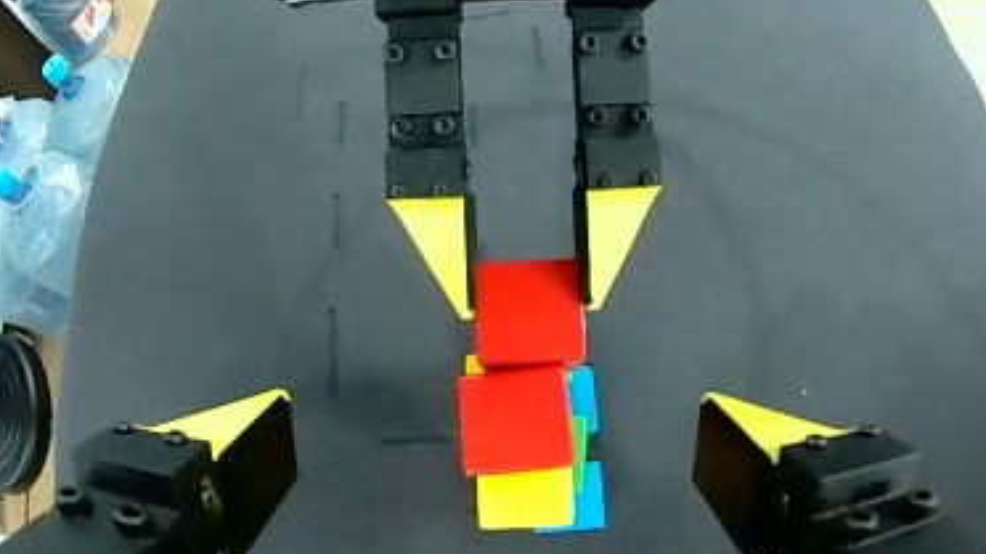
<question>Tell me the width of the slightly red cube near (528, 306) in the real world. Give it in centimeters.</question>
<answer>3.2 cm</answer>
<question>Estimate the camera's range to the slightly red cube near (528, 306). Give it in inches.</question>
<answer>6.4 in</answer>
